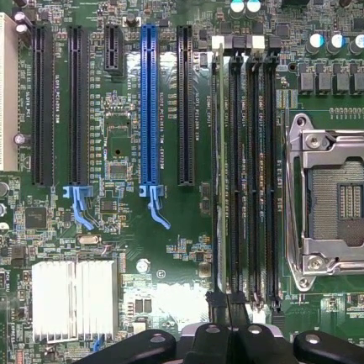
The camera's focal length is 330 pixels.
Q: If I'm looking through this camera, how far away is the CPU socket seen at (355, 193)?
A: That's 185 mm.
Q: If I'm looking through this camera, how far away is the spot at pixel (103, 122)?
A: That's 198 mm.
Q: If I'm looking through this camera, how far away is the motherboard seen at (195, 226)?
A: That's 193 mm.
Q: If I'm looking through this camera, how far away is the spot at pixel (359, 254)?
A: That's 182 mm.
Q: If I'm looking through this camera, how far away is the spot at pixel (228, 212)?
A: That's 191 mm.
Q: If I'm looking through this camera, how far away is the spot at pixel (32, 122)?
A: That's 196 mm.
